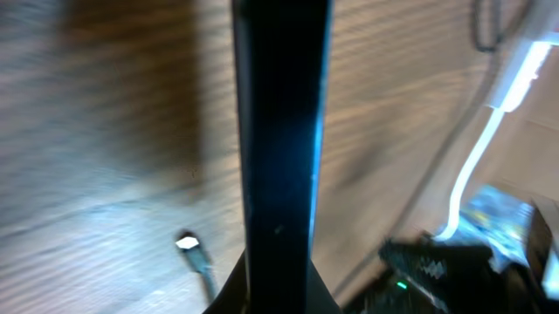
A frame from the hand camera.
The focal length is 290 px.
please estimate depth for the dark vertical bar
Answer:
Around 3.9 cm.
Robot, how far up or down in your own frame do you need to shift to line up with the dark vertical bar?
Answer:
7.1 cm up.
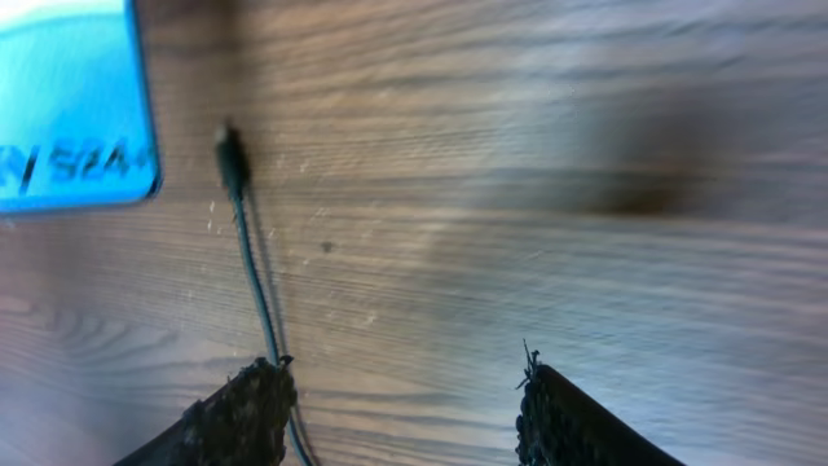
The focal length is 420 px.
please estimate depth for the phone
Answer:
Around 12.3 cm.
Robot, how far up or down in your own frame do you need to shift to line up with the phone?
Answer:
4.2 cm up.
